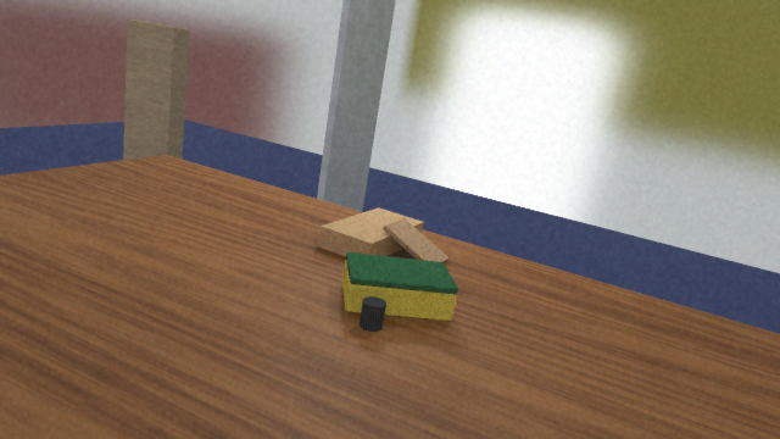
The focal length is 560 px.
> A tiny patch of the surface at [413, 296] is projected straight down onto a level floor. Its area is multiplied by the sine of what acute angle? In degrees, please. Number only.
3
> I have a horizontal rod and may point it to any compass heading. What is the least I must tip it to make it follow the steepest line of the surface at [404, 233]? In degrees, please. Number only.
24
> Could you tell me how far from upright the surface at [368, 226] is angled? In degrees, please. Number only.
90
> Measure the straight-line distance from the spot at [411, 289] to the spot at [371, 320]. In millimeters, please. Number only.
49
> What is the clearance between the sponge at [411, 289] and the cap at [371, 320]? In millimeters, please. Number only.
10
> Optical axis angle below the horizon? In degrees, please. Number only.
16
